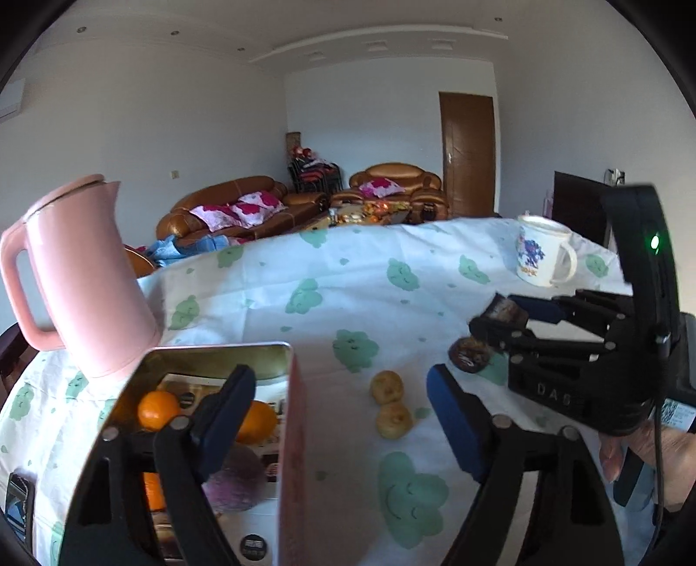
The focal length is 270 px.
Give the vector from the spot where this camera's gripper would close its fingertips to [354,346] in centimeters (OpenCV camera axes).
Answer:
(1.4, 1.3, 13.1)

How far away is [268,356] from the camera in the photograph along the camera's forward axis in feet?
0.666

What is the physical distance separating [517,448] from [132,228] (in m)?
2.748

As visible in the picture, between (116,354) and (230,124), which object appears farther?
(230,124)

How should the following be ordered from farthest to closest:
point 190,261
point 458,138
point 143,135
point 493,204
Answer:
point 493,204 → point 458,138 → point 143,135 → point 190,261

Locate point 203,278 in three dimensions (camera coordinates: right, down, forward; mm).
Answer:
(-202, -28, 356)

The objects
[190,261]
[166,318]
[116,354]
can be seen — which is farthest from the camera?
[190,261]

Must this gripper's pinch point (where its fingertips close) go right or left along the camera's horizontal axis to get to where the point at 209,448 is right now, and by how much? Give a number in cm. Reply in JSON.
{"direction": "left", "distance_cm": 4.0}

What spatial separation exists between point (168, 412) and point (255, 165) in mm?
3930

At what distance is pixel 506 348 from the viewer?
0.141 meters

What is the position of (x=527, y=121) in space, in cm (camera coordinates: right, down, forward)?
(224.7, -211.8, 206.5)

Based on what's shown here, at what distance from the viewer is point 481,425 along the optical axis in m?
0.069

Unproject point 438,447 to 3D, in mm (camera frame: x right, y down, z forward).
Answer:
(69, 106, 158)

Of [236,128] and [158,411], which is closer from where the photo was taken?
[158,411]

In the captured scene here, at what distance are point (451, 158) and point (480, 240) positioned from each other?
13.134 feet

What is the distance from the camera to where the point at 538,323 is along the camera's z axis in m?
0.259

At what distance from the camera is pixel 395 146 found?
365.1 centimetres

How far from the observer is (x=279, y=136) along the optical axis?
12.478ft

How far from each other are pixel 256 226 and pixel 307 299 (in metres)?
2.264

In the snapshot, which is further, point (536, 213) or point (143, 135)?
point (536, 213)

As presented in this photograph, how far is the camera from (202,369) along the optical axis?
214 mm

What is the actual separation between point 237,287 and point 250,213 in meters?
2.393

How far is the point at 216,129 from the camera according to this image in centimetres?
257.1

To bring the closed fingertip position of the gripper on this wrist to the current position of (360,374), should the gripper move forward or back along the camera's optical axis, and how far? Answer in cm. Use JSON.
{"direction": "forward", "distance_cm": 9.9}

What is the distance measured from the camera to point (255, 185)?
10.116ft

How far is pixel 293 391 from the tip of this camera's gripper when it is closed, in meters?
0.058

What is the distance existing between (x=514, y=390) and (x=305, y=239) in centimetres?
35.0
